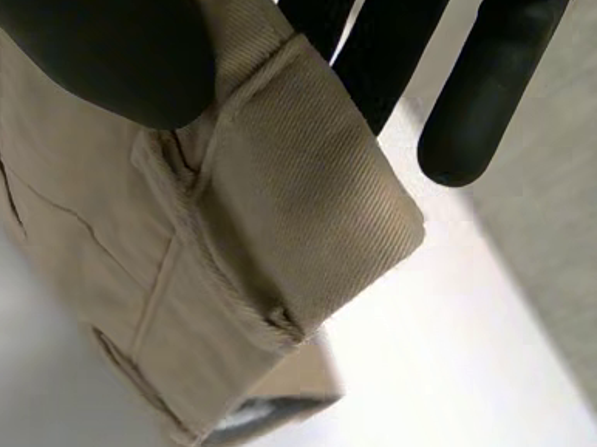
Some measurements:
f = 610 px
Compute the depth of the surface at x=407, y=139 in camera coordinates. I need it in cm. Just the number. 72.1
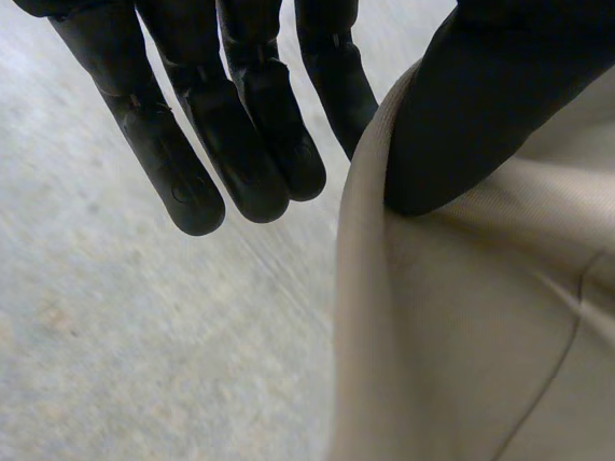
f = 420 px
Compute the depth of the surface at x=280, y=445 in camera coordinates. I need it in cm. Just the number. 55.3
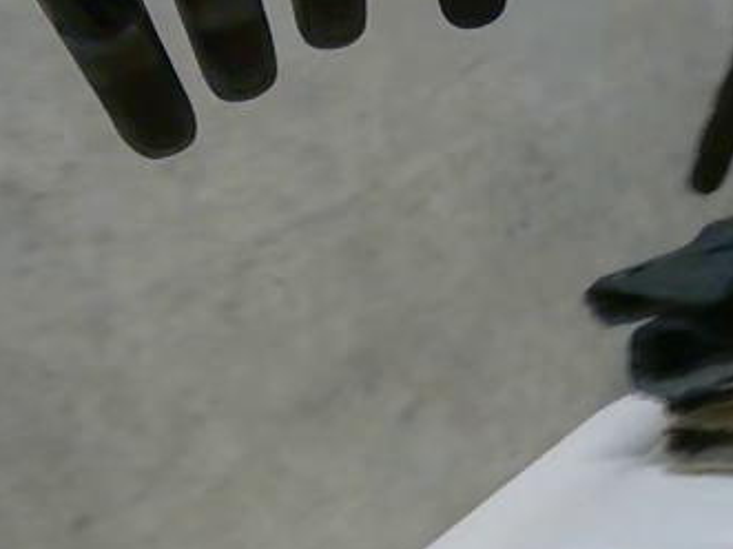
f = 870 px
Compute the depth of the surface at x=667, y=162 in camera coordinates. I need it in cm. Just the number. 105.2
